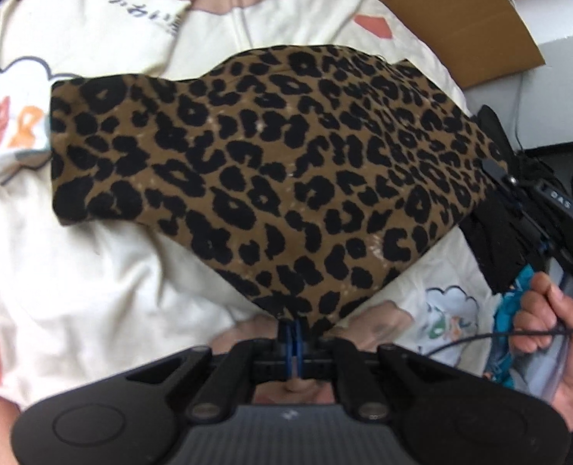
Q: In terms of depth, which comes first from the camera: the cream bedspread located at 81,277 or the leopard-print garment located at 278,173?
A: The cream bedspread.
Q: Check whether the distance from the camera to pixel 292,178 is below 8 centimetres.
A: No.
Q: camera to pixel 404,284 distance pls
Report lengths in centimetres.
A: Approx. 23.5 centimetres.
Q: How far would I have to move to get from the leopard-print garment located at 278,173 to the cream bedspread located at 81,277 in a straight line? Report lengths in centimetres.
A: Approx. 12.4 centimetres.
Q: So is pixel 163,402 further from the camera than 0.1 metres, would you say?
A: No.
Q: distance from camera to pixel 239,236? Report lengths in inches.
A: Approx. 5.9 inches.
